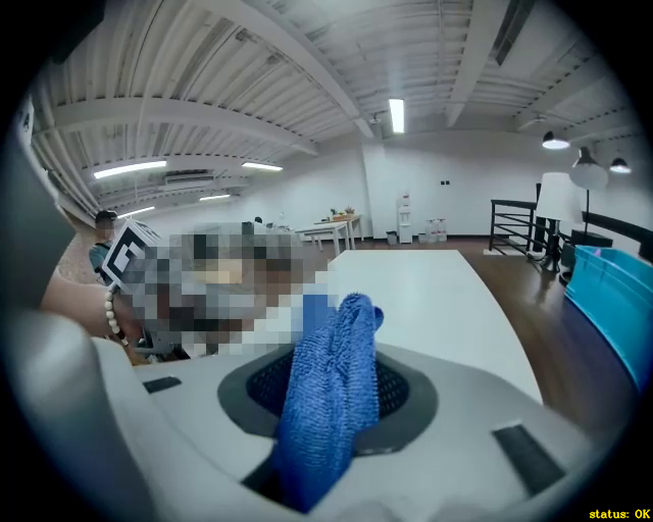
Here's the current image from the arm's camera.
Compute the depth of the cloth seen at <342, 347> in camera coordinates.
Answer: roughly 0.07 m
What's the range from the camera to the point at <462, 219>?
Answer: roughly 2.83 m
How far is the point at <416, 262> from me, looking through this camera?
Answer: roughly 0.58 m
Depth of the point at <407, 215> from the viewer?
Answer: roughly 3.28 m
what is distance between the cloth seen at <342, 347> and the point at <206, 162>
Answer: roughly 4.44 m
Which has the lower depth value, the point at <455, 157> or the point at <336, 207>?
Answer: the point at <455, 157>
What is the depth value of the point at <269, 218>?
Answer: roughly 5.16 m
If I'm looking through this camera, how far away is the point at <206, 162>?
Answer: roughly 2.65 m
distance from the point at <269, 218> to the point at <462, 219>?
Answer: roughly 5.70 m
